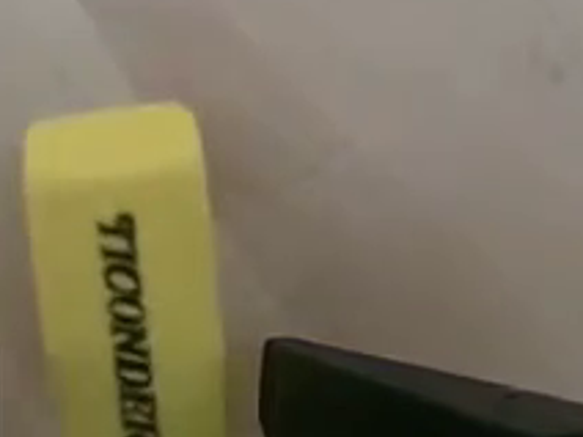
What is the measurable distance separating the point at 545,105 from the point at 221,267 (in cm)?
4.5

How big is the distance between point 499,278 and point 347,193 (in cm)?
2.2

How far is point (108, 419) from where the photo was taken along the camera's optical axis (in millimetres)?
100

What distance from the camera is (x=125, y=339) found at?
0.100 metres

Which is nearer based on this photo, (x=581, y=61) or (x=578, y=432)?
(x=578, y=432)

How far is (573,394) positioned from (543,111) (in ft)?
0.120

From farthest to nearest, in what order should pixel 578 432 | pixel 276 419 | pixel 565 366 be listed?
pixel 565 366 → pixel 276 419 → pixel 578 432

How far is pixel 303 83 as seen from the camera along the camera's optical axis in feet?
0.380

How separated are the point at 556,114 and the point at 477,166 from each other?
11 millimetres

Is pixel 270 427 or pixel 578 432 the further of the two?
pixel 270 427

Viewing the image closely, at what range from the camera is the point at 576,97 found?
0.123 metres

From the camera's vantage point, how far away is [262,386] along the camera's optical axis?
0.113m

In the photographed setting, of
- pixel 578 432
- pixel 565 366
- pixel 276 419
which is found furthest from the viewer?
pixel 565 366

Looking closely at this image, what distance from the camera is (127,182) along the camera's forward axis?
9.7cm

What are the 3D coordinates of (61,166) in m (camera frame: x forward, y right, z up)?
(0.096, -0.025, 0.006)

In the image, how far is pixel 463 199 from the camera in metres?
0.121

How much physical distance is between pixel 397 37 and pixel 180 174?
36 mm

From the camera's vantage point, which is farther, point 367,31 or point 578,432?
point 367,31

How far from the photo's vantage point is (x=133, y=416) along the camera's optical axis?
10.1cm

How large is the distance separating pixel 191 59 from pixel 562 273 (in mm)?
54

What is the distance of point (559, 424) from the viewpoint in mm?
76

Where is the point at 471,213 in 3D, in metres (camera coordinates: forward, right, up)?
(0.122, 0.022, 0.001)

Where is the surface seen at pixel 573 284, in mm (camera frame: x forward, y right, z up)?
(125, 34, -8)
